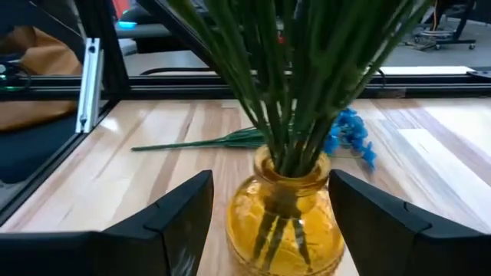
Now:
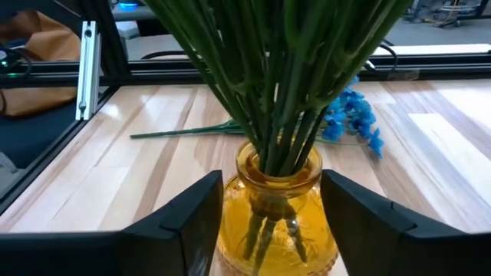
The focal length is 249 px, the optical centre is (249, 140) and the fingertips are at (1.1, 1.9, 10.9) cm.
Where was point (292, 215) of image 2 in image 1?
[303, 215]
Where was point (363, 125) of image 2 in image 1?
[356, 139]
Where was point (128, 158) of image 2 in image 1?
[130, 170]
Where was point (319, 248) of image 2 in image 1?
[323, 250]
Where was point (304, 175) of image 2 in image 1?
[314, 177]
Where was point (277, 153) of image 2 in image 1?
[292, 155]
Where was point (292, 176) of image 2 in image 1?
[304, 177]
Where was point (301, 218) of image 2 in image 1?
[308, 220]
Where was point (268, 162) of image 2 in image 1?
[284, 164]
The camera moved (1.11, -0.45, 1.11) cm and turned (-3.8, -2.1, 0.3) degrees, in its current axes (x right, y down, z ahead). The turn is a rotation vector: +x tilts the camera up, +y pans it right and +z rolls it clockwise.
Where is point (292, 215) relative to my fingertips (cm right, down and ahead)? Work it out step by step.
Same point in image 1: (303, 215)
Lens distortion: small
Without the rotation = (303, 215) rotated by (3.8, 2.1, -0.3) degrees = (312, 198)
Disparity in x = 312 - 292 = 20 px
Pixels from centre = 312 - 249 = 63 px
Depth = (focal length · move right - pixels from centre · move ahead) / disparity = (249 · 1.11 - 63 · 1.11) / 20 = (276.39 - 69.93) / 20 = 206.46 / 20 = 10.3 cm
Right of the camera = (x - centre x) · depth / focal length = (292 - 249) · 10.3 / 249 = 1.8 cm
Down from the camera = (y - centre y) · depth / focal length = (215 - 140) · 10.3 / 249 = 3.1 cm
Offset = (right, down, depth) - fingertips = (1.8, 3.1, 10.3) - (1.1, 1.9, 10.9) = (0.7, 1.2, -0.6) cm
Between the fingers? yes
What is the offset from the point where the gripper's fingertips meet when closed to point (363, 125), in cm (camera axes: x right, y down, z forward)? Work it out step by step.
Same point in image 1: (356, 139)
Lens distortion: small
Without the rotation = (356, 139) rotated by (3.8, 2.1, -0.3) degrees = (367, 122)
Disparity in x = 367 - 363 = 4 px, too small to triangulate
Estimated depth ≈ 30.1 cm
Right of the camera = (x - centre x) · depth / focal length = (363 - 249) · 30.1 / 249 = 13.8 cm
Down from the camera = (y - centre y) · depth / focal length = (125 - 140) · 30.1 / 249 = -1.8 cm
Offset = (right, down, depth) - fingertips = (13.8, -1.8, 30.1) - (1.1, 1.9, 10.9) = (12.7, -3.7, 19.2) cm
Between the fingers? no
